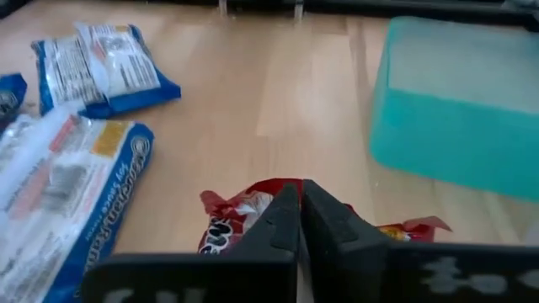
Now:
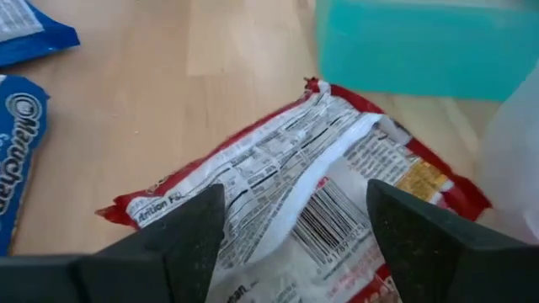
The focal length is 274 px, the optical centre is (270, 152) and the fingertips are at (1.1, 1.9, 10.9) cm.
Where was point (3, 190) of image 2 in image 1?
[118, 206]
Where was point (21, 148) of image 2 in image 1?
[132, 176]
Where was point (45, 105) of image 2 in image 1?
[151, 144]
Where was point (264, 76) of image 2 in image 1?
[319, 143]
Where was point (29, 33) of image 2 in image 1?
[151, 88]
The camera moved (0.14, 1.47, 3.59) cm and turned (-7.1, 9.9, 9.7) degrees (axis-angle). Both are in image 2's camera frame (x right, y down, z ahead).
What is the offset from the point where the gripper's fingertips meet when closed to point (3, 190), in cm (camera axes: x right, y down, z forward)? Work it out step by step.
In image 1: (118, 206)
Lens distortion: small
Corrected for the turn = (118, 206) rotated by (7.1, -9.9, -9.7) degrees = (64, 207)
Shift in x = 64 - 3 = 61 px
Pixels from centre = 64 - 270 = -206 px
Depth = (focal length * move right - pixels from centre * move ahead) / shift = (274 * 0.14 - (-206) * 3.59) / 61 = (38.36 - (-739.54)) / 61 = 777.9 / 61 = 12.8 cm
Right of the camera = (x - centre x) * depth / focal length = (3 - 270) * 12.8 / 274 = -12.5 cm
Down from the camera = (y - centre y) * depth / focal length = (190 - 152) * 12.8 / 274 = 1.8 cm
From the fingertips = (right, down, depth) - fingertips = (-12.5, 1.8, 12.8) - (1.1, 1.9, 10.9) = (-13.6, -0.1, 1.9) cm
Between the fingers? no
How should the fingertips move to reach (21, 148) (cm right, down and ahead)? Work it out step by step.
In image 1: (132, 176)
Lens distortion: small
Corrected for the turn = (132, 176) rotated by (7.1, -9.9, -9.7) degrees = (72, 172)
Shift in x = 72 - 21 = 51 px
Pixels from centre = 72 - 270 = -198 px
Depth = (focal length * move right - pixels from centre * move ahead) / shift = (274 * 0.14 - (-198) * 3.59) / 51 = (38.36 - (-710.82)) / 51 = 749.18 / 51 = 14.7 cm
Right of the camera = (x - centre x) * depth / focal length = (21 - 270) * 14.7 / 274 = -13.4 cm
Down from the camera = (y - centre y) * depth / focal length = (148 - 152) * 14.7 / 274 = -0.2 cm
From the fingertips = (right, down, depth) - fingertips = (-13.4, -0.2, 14.7) - (1.1, 1.9, 10.9) = (-14.5, -2.1, 3.8) cm
Between the fingers? no
